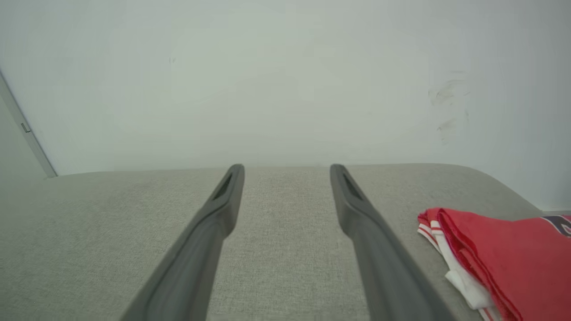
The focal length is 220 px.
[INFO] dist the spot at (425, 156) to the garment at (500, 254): 48.7 centimeters
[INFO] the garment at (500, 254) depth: 19.6 centimeters
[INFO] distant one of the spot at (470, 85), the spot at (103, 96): the spot at (103, 96)
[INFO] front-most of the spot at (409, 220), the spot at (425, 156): the spot at (409, 220)
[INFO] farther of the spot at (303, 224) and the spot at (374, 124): the spot at (374, 124)
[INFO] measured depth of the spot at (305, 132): 64.4 centimeters
